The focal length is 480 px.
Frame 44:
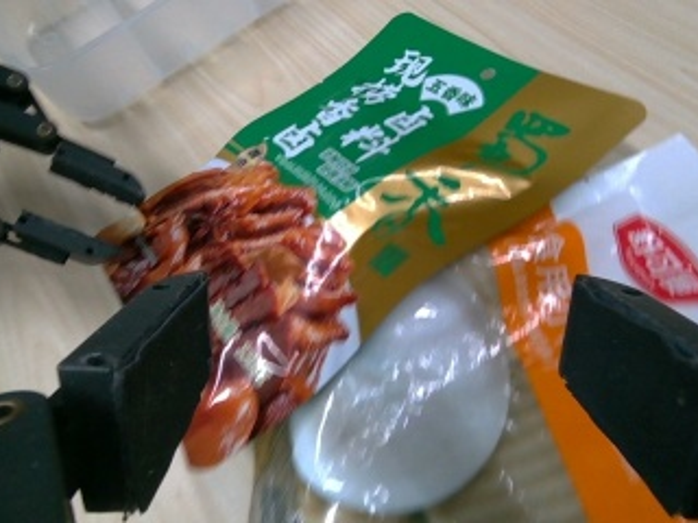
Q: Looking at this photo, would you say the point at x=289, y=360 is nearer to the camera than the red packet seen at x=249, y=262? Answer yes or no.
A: yes
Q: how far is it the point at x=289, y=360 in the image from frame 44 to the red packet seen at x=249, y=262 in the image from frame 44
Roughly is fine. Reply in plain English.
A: Going straight from the point at x=289, y=360 in the image from frame 44 to the red packet seen at x=249, y=262 in the image from frame 44 covers 5 centimetres.
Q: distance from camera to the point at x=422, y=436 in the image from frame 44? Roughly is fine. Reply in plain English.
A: From where the picture was taken, the point at x=422, y=436 in the image from frame 44 is about 16 centimetres away.
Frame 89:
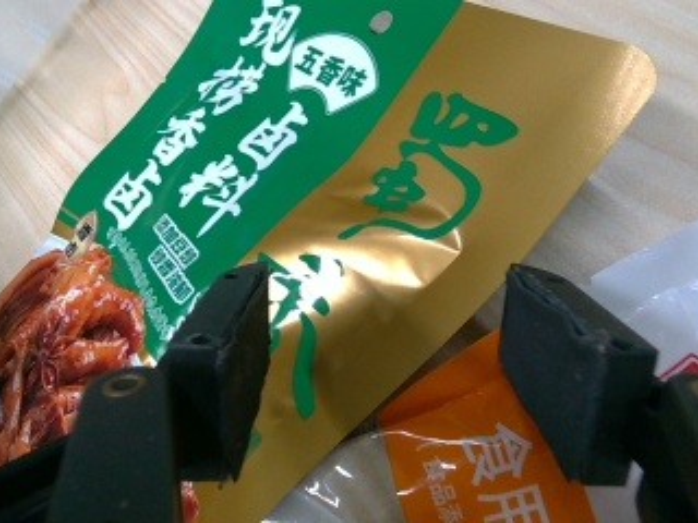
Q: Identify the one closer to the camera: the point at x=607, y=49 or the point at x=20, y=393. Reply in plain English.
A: Looking at the point at x=607, y=49 and the point at x=20, y=393, the camera sits closer to the point at x=607, y=49.
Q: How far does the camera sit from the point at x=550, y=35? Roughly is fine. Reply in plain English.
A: The point at x=550, y=35 is at a depth of 13 centimetres.
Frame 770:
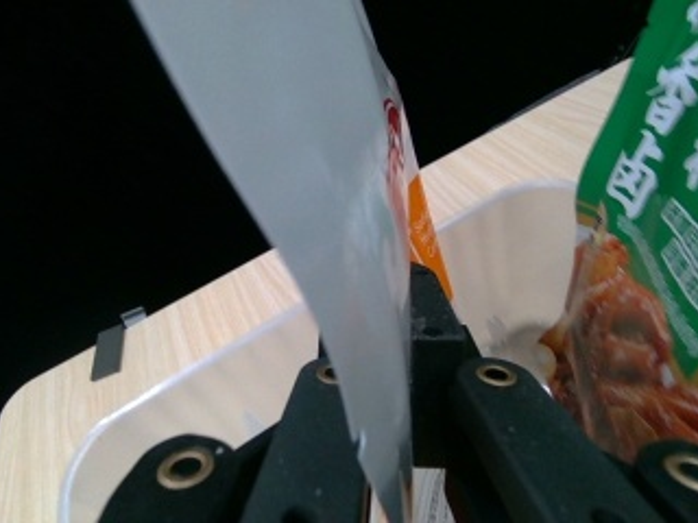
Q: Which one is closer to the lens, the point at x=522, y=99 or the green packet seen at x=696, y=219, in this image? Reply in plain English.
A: From the camera's viewpoint, the closer of the point at x=522, y=99 and the green packet seen at x=696, y=219 is the green packet seen at x=696, y=219.
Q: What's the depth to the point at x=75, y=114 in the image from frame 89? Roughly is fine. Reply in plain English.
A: Measured from the camera, the point at x=75, y=114 in the image from frame 89 is 21 centimetres away.
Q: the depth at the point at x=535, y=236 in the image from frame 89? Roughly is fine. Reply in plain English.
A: The camera is separated from the point at x=535, y=236 in the image from frame 89 by 10 centimetres.
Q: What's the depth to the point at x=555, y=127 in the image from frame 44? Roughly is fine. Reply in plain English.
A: The distance between the lens and the point at x=555, y=127 in the image from frame 44 is 22 centimetres.
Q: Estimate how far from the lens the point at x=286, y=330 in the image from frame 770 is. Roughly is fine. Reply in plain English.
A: Seen from the camera, the point at x=286, y=330 in the image from frame 770 lies at a depth of 20 centimetres.
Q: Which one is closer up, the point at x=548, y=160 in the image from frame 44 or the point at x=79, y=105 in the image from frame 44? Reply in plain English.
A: Of the point at x=548, y=160 in the image from frame 44 and the point at x=79, y=105 in the image from frame 44, the one in front from the camera's view is the point at x=548, y=160 in the image from frame 44.
